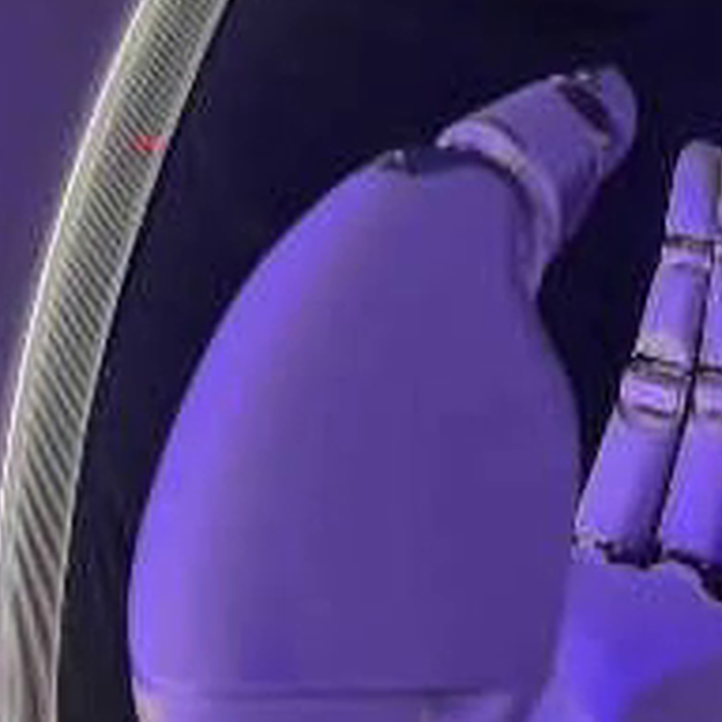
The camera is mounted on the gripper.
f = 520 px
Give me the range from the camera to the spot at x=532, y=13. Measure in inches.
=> 26.9 in
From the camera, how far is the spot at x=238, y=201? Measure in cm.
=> 122.3 cm
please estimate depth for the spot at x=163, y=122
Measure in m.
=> 1.572 m
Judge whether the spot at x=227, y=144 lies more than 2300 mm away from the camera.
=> no
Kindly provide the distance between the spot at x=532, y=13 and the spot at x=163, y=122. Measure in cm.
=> 127.7 cm
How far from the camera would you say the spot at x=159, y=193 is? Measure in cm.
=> 158.5 cm
